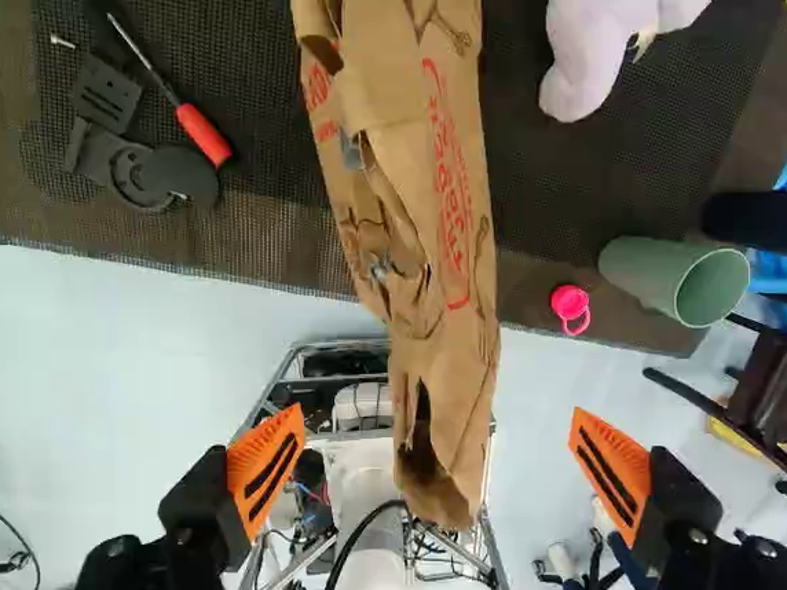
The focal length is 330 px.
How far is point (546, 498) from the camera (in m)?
1.712
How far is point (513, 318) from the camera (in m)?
0.532
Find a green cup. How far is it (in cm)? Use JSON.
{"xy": [632, 260], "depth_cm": 43.6}
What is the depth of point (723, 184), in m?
0.488
